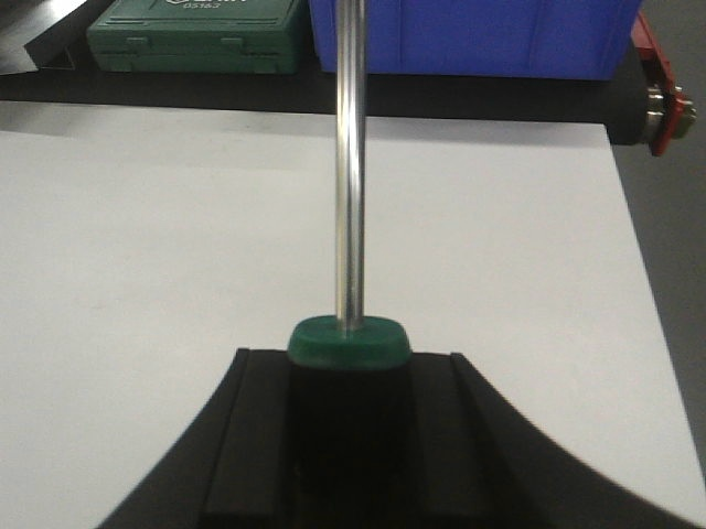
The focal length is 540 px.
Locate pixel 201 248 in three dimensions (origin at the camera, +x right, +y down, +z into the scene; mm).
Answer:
(-186, 3, 671)

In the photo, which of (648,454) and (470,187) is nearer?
(648,454)

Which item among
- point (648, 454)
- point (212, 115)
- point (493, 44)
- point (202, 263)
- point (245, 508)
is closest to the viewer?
point (245, 508)

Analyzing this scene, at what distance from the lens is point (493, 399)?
0.095 m

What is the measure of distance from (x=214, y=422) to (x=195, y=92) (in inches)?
35.35

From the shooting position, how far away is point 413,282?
2.006 ft

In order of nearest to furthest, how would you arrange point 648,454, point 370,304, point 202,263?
point 648,454 < point 370,304 < point 202,263

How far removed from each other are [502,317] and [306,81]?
522 mm

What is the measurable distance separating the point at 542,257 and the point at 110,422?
1.573 ft

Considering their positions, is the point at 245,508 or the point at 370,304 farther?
the point at 370,304

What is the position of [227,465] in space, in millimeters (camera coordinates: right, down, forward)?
(-18, 31, 78)

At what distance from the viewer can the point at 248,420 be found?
0.091 meters

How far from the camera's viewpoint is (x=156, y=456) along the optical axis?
483 mm

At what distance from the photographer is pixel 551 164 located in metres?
0.749

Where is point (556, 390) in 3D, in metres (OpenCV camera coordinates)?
(0.187, 0.134, 0.506)

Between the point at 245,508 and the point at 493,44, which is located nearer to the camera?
the point at 245,508

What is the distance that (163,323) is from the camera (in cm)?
59.0

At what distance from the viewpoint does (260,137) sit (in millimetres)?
841

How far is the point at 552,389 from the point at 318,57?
2.123 ft

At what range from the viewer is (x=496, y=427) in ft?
0.278

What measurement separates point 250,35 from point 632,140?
1.955 ft

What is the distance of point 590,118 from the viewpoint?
81.1 cm
